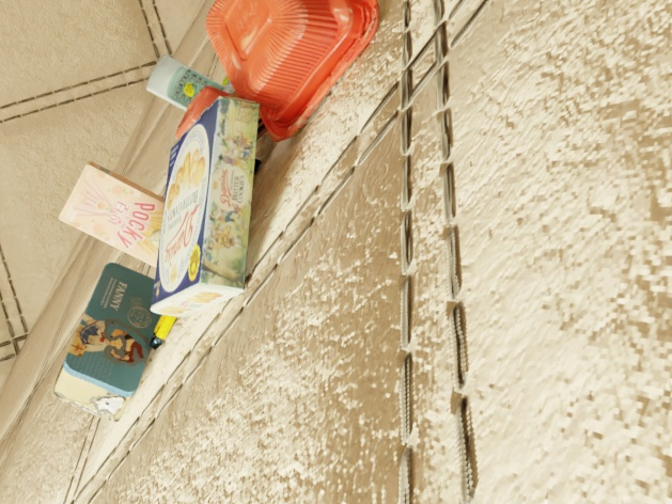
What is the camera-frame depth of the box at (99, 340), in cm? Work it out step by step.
Edges: (141, 273), (84, 410)
Physical size across the line of sight ≈ 16.8 cm
Size in the image = √((141 − 84)² + (410 − 273)²) = 148 px
Focal length ≈ 980 px
Depth = focal length × physical size / size in the image = 980 × 16.8 / 148 = 111.2 cm
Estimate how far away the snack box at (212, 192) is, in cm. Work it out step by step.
Edges: (220, 96), (196, 312)
Physical size across the line of sight ≈ 21.3 cm
Size in the image = √((220 − 196)² + (312 − 96)²) = 217 px
Depth = focal length × physical size / size in the image = 980 × 21.3 / 217 = 96.2 cm
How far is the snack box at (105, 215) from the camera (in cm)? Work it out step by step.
Edges: (70, 193), (159, 238)
Physical size across the line of sight ≈ 13.2 cm
Size in the image = √((159 − 70)² + (238 − 193)²) = 100 px
Depth = focal length × physical size / size in the image = 980 × 13.2 / 100 = 129.4 cm
